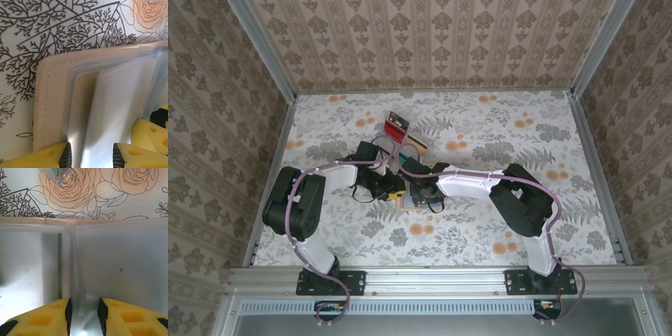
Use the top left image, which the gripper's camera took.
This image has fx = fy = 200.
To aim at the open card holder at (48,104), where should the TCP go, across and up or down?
0.018 m left / 0.030 m up
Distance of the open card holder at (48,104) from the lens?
about 0.077 m
